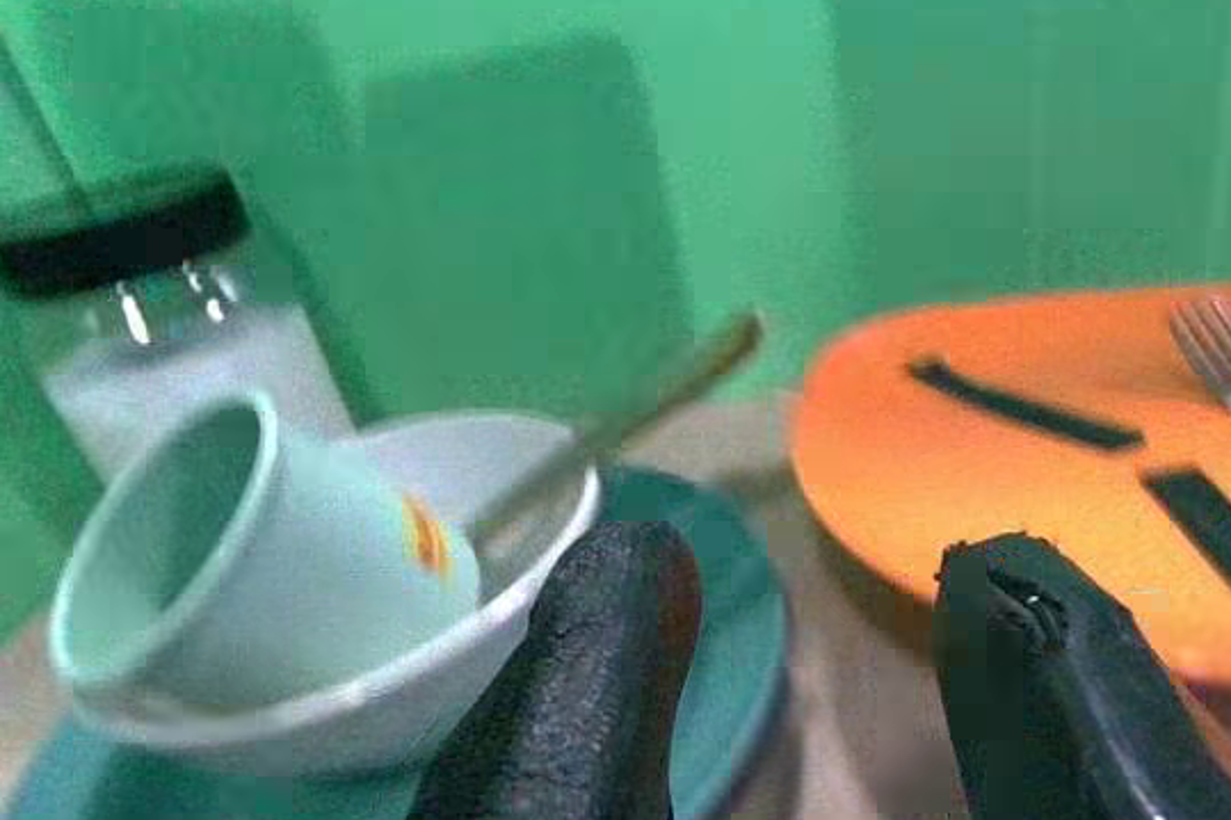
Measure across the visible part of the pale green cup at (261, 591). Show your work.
Physical span ≈ 6.4 cm
Endpoints: (186, 702), (351, 460)
Span in the image = sqrt((351 - 186)^2 + (702 - 460)^2) = 293 px
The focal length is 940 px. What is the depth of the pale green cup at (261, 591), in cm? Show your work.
Depth = focal length * physical span / span in the image = 940 * 6.4 / 293 = 20.5 cm
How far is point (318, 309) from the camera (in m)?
0.43
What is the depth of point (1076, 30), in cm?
36.5
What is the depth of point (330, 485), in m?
0.21
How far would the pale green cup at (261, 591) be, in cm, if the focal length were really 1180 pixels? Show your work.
Depth = focal length * physical span / span in the image = 1180 * 6.4 / 293 = 25.8 cm
